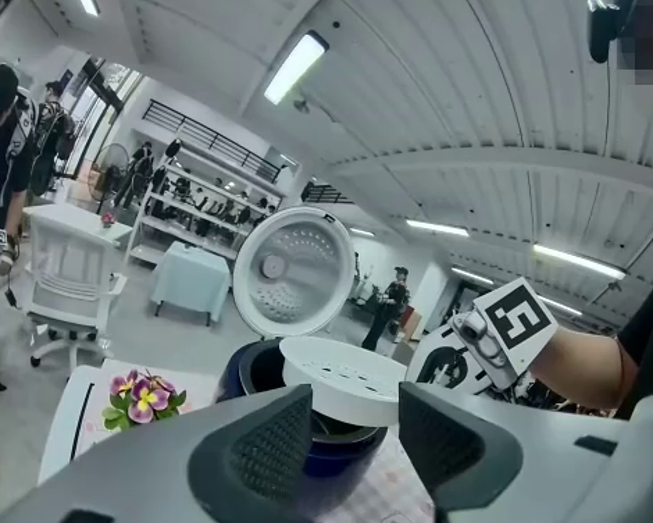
Seen from the camera, the point at [225, 302] lies at a depth of 2.84 meters.
Seen from the camera, the point at [313, 148] lies at a depth of 3.68 meters.
Seen from the camera, the point at [428, 412] lies at a depth of 0.07 meters.
Seen from the camera, the point at [249, 192] lies at a depth of 3.59 meters.
Seen from the camera, the point at [524, 148] lies at a depth of 1.34 meters.
Seen from the camera, the point at [171, 280] lies at a depth of 1.74 meters.
